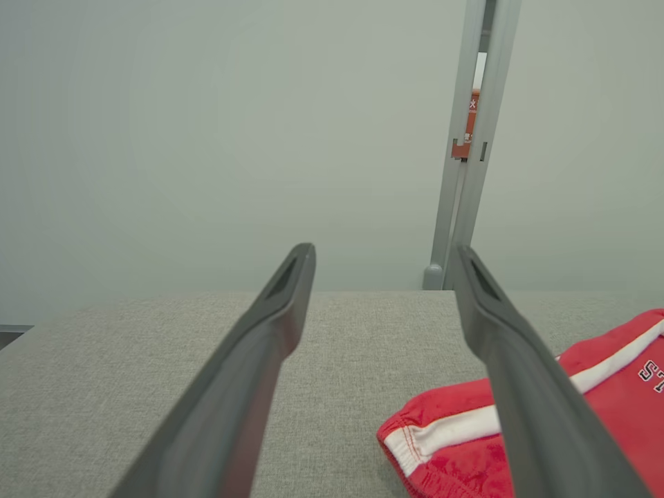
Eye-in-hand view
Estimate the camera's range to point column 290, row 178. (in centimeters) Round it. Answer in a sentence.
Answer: The depth is 62 centimetres.
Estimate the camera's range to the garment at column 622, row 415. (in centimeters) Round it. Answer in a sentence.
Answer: The depth is 21 centimetres.
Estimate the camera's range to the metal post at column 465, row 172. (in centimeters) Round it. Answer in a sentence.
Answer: The depth is 61 centimetres.
